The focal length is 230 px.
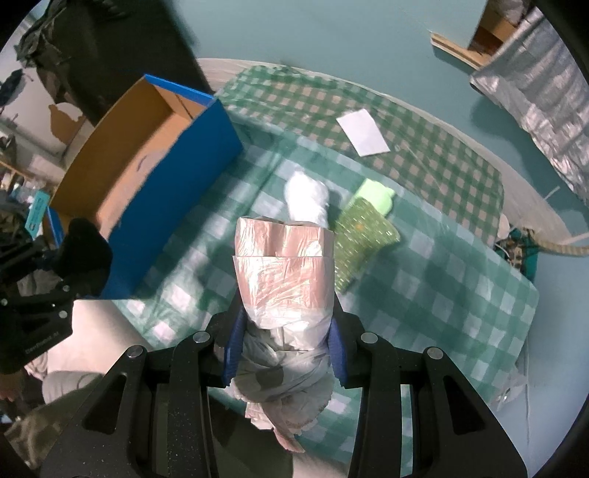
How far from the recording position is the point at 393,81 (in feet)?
1.854

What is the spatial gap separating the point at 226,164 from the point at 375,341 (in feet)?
1.015

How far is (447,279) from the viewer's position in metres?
0.249

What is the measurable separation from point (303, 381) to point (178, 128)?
434 millimetres

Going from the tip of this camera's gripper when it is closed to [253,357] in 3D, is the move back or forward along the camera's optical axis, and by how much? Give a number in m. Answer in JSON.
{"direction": "back", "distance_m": 0.038}

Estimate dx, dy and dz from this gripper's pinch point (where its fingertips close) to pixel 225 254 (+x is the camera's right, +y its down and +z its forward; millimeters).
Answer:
(-79, -15, 164)

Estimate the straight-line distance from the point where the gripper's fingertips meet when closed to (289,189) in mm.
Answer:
165

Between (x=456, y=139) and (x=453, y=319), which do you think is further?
(x=456, y=139)

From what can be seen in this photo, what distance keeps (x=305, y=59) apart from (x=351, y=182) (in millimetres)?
693

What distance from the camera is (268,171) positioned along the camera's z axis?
1.023 ft

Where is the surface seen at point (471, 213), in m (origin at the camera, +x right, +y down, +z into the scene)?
(0.625, -0.082, 0.567)

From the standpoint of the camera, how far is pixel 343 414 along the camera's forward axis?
22.8cm

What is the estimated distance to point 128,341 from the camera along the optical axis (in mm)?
593

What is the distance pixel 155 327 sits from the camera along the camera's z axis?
0.282 meters

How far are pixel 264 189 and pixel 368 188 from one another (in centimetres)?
14.0

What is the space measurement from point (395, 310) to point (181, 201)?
0.315 metres

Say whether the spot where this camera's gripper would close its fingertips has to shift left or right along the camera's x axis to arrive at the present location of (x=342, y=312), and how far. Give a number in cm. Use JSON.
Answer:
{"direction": "right", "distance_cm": 2.5}

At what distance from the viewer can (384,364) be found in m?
0.061

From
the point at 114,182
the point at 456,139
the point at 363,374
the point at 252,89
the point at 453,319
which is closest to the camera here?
the point at 363,374

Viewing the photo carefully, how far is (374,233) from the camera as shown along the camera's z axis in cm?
23.9

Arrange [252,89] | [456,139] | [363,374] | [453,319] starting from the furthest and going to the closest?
1. [252,89]
2. [456,139]
3. [453,319]
4. [363,374]

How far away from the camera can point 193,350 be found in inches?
2.69

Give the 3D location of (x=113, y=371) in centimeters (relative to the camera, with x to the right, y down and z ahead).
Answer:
(-5.8, 4.5, 5.0)

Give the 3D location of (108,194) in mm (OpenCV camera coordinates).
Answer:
(-356, -88, 349)

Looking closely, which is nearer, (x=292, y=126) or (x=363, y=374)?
(x=363, y=374)

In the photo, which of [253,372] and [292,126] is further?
[292,126]

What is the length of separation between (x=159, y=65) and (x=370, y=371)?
1.170 m
